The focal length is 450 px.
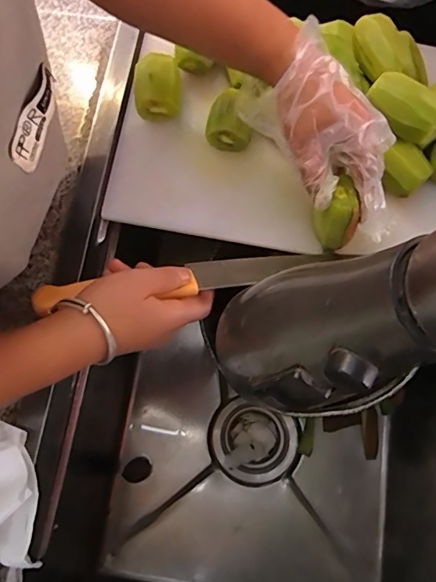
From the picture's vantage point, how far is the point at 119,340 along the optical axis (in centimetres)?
31.5

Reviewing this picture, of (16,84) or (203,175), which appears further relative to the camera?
(203,175)

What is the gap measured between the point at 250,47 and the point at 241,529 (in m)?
0.522

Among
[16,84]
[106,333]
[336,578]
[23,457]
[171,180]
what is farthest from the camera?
[336,578]

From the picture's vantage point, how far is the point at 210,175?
1.470 ft

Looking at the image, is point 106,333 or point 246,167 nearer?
point 106,333

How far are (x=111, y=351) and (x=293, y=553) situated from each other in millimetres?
384

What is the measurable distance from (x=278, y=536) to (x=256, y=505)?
1.70 inches

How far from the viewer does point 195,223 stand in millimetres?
433

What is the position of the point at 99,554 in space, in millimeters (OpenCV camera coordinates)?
(-142, 314, 528)

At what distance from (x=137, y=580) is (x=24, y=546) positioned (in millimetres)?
255

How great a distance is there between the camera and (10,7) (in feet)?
0.756

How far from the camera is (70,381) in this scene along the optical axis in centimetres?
42.5

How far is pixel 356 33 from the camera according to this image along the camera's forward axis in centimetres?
43.1

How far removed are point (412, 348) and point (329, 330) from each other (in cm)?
2.4

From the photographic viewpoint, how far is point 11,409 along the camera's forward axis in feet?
1.211

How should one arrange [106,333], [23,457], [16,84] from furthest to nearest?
1. [23,457]
2. [106,333]
3. [16,84]

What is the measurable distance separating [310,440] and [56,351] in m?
0.369

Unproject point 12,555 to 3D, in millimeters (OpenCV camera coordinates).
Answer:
(-151, 194, 325)

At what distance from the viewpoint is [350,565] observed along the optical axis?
51.3 centimetres

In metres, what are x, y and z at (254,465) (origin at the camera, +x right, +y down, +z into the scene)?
(0.047, 0.228, 0.577)

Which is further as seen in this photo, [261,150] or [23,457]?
[261,150]

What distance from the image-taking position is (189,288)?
1.184 feet
